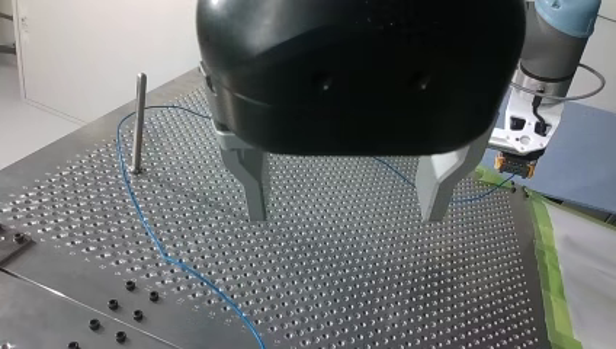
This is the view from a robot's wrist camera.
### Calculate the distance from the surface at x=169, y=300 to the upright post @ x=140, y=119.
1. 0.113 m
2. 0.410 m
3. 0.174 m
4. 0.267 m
4

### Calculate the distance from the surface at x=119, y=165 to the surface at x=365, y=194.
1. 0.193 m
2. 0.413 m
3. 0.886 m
2

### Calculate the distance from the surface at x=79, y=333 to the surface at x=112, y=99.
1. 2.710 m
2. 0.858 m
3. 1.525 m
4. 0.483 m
3

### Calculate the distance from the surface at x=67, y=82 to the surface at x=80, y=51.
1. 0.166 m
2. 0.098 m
1

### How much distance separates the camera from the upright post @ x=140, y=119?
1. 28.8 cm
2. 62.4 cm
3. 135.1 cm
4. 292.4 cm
2

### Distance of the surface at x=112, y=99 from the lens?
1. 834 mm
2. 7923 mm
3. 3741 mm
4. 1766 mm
4

